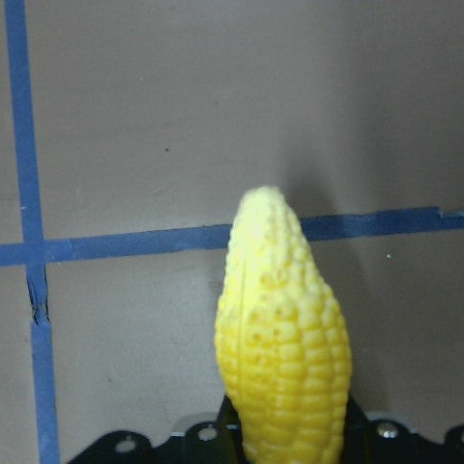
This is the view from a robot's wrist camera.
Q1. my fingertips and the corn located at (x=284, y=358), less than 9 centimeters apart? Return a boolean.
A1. True

